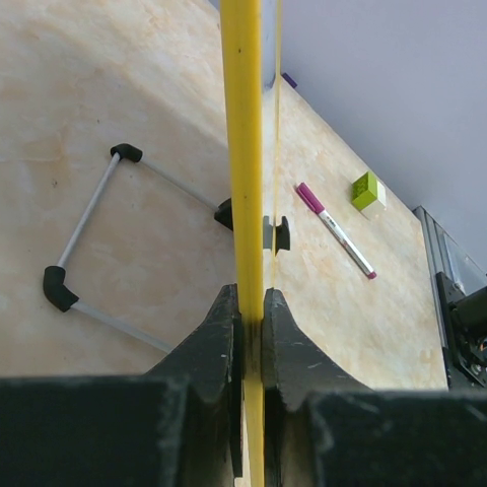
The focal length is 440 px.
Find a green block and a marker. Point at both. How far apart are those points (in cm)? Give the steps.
Green block: at (365, 187), depth ≈ 64.1 cm
Marker: at (302, 190), depth ≈ 52.8 cm
Difference across the image ≈ 10.7 cm
Depth difference = 64.1 - 52.8 = 11.3 cm
Straight-line distance = √(difference across the image² + depth difference²) = √(10.7² + 11.3²) = 15.6 cm
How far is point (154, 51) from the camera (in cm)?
47.8
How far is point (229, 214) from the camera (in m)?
0.383
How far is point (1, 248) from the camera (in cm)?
22.9
